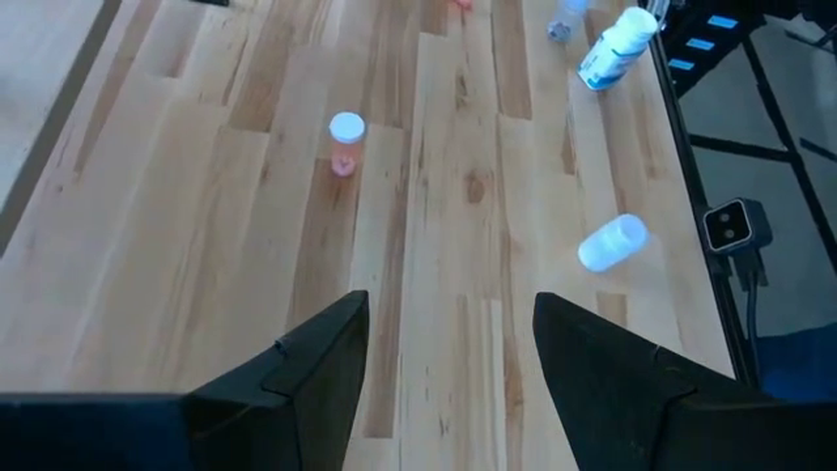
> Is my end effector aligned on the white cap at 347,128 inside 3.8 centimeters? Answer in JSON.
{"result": false}
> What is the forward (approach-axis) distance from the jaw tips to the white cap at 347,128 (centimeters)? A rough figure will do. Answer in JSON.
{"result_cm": 25}
